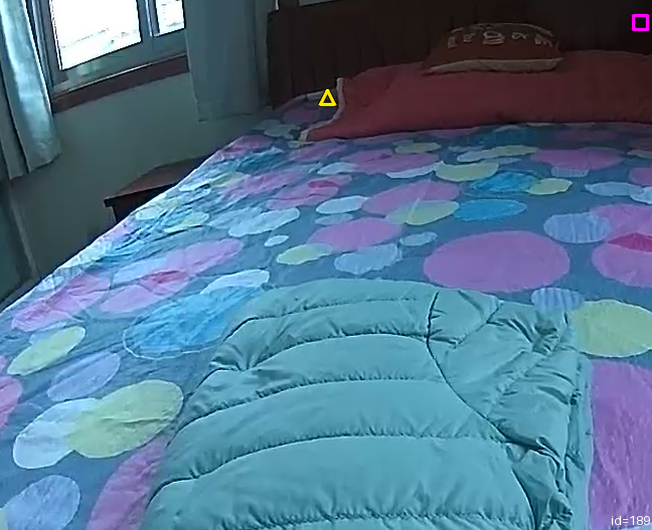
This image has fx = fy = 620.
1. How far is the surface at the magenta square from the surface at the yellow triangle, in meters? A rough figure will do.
Best guess: 1.0 m.
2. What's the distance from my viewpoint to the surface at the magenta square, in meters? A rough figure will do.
I'd estimate 1.6 m.
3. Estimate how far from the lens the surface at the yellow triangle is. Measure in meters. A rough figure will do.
Around 1.9 m.
